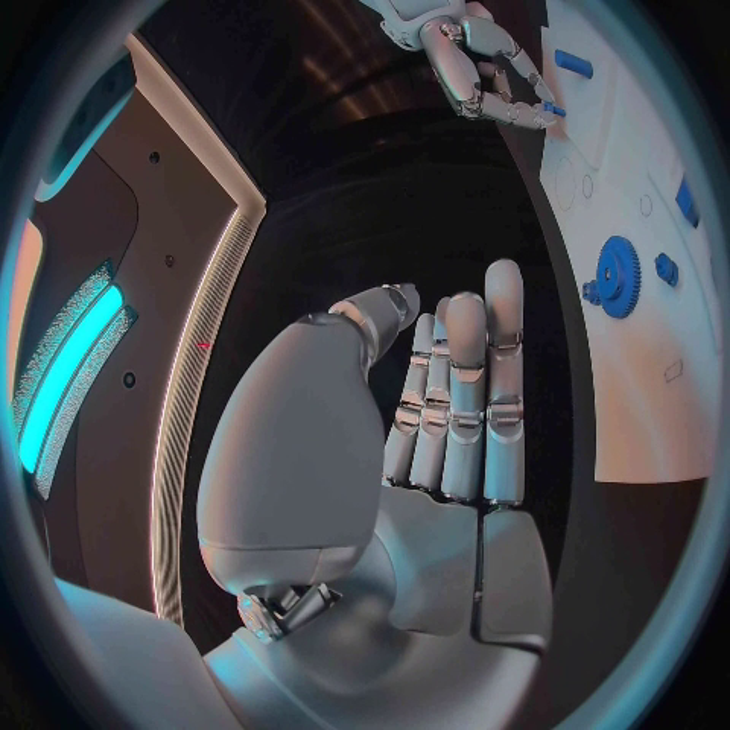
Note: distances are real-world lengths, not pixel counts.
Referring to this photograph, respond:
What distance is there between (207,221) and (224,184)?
0.348m

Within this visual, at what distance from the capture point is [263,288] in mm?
1126

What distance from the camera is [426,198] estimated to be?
797mm

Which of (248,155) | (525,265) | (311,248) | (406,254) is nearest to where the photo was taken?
(525,265)

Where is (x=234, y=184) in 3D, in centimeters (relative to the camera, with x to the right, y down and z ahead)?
(-115.9, -128.1, 132.2)

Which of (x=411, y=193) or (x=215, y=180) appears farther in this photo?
(x=215, y=180)

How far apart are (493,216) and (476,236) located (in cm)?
12.0

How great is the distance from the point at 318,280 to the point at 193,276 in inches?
43.01

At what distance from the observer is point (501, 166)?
0.680 m

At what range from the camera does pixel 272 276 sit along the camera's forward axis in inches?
43.94

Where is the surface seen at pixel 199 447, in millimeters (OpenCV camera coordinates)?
(-1106, 432, 1062)

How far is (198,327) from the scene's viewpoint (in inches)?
45.68

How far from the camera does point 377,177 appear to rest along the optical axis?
0.967 m

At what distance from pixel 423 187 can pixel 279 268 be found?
0.868 m

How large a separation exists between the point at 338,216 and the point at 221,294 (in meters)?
0.984

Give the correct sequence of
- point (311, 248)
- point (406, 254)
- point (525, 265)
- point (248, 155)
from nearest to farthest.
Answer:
point (525, 265) → point (406, 254) → point (311, 248) → point (248, 155)

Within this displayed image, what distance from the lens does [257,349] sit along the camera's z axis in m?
0.996

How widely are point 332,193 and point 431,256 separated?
789 millimetres

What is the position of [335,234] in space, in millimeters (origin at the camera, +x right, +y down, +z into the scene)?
(-162, -542, 973)

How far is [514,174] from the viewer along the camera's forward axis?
0.631 metres

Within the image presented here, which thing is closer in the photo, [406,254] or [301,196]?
[406,254]

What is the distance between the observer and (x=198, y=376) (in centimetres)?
115.4

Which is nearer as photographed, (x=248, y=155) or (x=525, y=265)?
(x=525, y=265)
